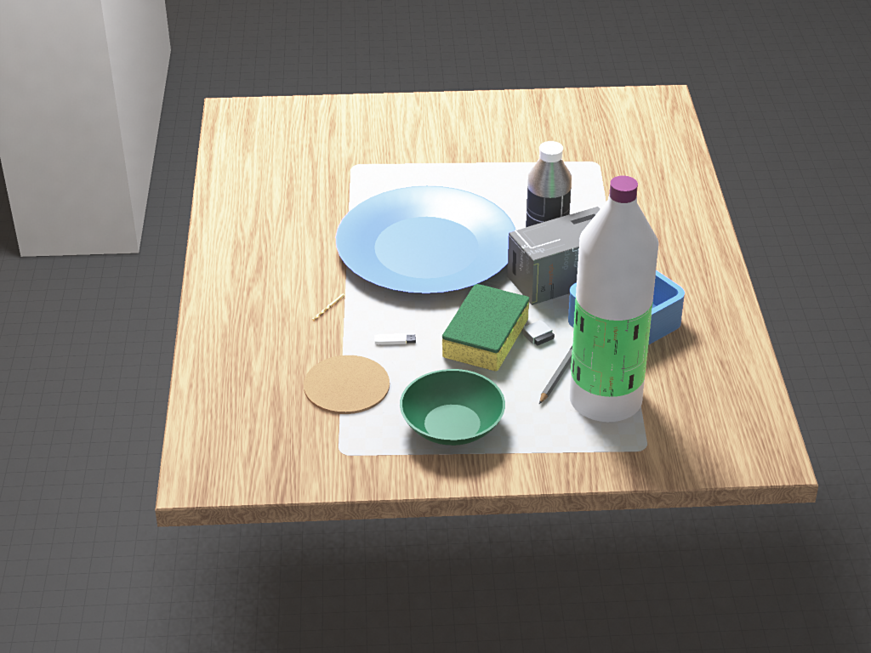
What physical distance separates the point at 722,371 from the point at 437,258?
1.372 ft

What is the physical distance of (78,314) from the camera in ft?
10.70

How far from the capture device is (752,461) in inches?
72.98

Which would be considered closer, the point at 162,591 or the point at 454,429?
the point at 454,429

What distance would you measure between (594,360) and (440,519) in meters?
1.02

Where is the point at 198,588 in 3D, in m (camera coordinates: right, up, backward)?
(-0.397, -0.439, -2.692)

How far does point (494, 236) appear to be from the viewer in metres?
2.17

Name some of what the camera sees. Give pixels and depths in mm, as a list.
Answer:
- box [547, 256]: 2038 mm
- coaster [346, 384]: 1953 mm

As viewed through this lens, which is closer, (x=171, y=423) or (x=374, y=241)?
(x=171, y=423)

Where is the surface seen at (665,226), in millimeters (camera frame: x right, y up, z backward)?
(317, 138, -2212)

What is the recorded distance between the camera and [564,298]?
6.855 ft

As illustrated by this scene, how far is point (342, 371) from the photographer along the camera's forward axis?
197.1 centimetres

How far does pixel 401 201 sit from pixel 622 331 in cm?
52.4

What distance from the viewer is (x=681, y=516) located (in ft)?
9.24

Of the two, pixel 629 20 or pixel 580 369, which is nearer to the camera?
pixel 580 369

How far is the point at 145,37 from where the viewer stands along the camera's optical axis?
3.62m

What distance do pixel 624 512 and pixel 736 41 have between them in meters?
1.72

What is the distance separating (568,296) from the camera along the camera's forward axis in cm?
209.2
